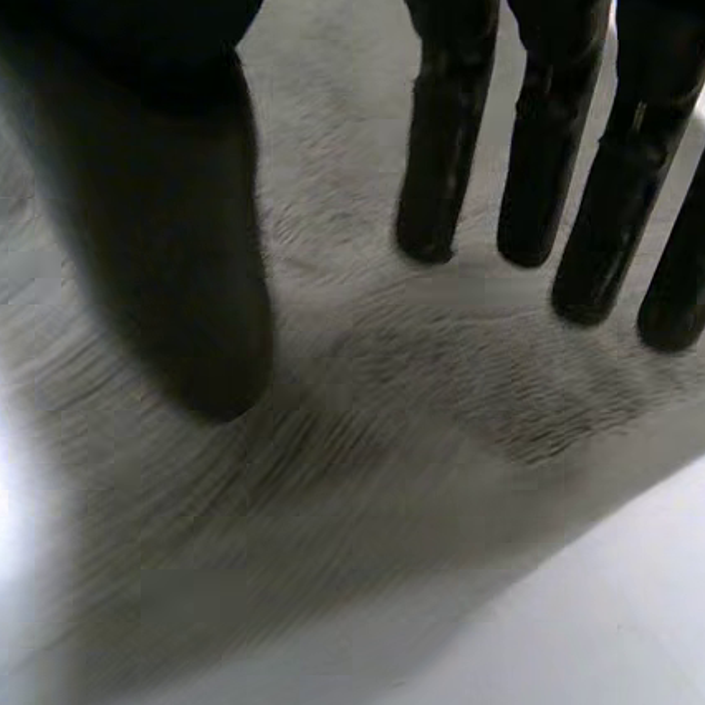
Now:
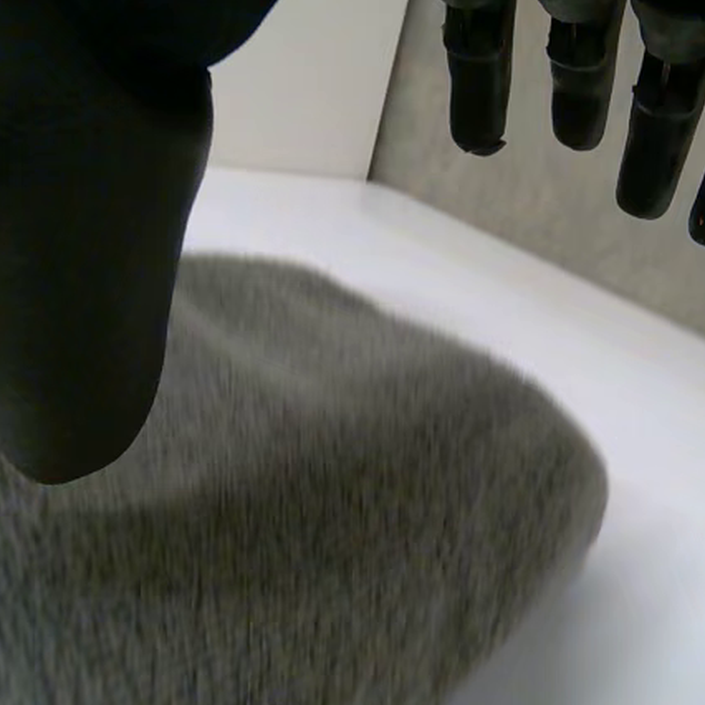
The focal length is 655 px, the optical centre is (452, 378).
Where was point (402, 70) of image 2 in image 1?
out of view
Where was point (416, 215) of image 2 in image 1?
out of view
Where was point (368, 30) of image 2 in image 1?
out of view
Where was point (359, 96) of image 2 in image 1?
out of view
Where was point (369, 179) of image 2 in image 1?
out of view
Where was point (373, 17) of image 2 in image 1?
out of view
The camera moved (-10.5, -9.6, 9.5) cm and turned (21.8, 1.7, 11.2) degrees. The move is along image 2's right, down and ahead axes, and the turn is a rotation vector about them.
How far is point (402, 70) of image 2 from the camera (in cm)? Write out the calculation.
Match in image 1: out of view, so can't triangulate
Depth ~ 83.6 cm
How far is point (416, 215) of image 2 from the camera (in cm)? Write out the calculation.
Match in image 1: out of view, so can't triangulate
Depth ~ 78.0 cm
